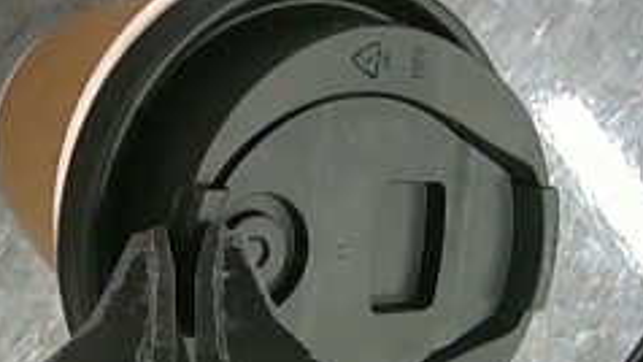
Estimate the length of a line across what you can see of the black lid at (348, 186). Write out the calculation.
Real size ~ 8.0 cm
Edges: (93, 106), (552, 250)
Size in pixels = sqrt((552 - 93)**2 + (250 - 106)**2) = 481 px
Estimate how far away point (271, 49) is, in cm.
15.8
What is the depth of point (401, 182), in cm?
16.7
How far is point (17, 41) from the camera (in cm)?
25.4
